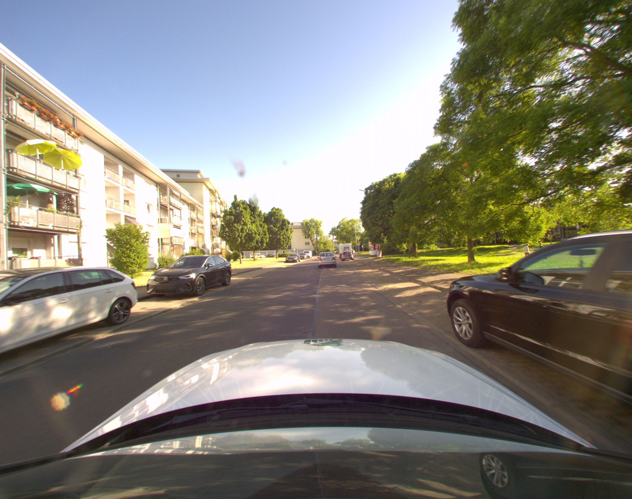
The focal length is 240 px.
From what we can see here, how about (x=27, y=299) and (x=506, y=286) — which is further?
(x=27, y=299)

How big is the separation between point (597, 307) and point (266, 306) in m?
6.23

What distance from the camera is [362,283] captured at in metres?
11.0

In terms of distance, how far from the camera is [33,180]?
13925mm

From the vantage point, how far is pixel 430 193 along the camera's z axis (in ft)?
48.3

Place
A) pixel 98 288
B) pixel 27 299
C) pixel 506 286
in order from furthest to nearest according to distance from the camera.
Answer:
pixel 98 288 > pixel 27 299 > pixel 506 286

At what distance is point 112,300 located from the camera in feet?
18.7

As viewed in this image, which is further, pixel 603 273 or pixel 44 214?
pixel 44 214

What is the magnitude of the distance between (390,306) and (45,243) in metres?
22.9

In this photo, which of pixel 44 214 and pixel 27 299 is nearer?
pixel 27 299

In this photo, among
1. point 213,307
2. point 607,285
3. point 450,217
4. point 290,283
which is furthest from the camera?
point 450,217

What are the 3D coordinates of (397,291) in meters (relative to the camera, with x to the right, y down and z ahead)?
(2.96, 1.52, 8.60)

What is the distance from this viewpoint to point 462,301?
3.73 m

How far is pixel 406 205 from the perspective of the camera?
15.3 meters

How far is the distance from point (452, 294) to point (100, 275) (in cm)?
752

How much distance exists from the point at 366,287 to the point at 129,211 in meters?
28.1

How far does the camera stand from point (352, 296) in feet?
26.6

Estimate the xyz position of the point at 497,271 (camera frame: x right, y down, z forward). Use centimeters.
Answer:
(217, 26, 280)

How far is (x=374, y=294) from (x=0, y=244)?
21.0 meters

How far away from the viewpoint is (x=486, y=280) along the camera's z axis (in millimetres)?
3238

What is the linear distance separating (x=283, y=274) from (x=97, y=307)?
1232 cm

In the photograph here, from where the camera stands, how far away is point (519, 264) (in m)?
2.80

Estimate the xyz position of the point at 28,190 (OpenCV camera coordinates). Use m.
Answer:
(-15.57, -3.16, 13.19)
